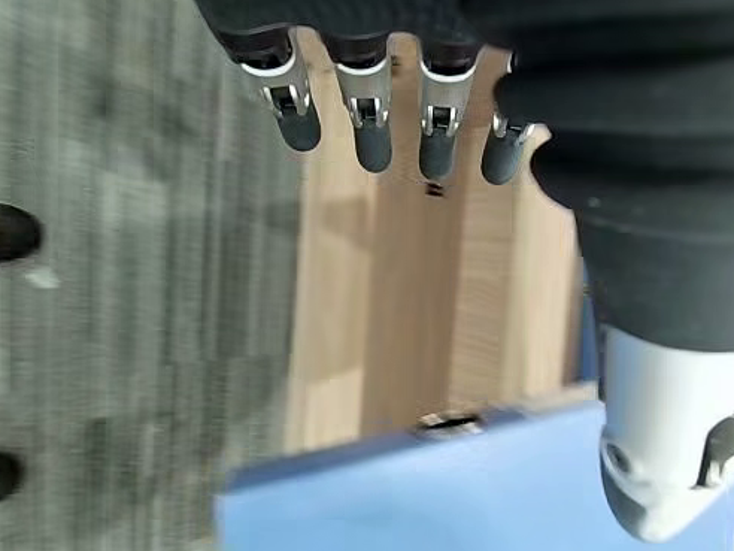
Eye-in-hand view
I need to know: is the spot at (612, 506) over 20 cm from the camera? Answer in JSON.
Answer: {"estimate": false}
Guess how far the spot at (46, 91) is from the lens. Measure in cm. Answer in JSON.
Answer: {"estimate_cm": 59.0}
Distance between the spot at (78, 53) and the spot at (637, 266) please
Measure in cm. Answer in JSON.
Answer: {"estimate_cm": 72.1}
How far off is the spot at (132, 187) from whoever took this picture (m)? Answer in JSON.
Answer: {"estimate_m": 0.649}
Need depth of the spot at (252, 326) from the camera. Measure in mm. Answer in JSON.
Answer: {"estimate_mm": 760}
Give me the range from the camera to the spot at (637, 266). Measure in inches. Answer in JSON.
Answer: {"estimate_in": 2.5}
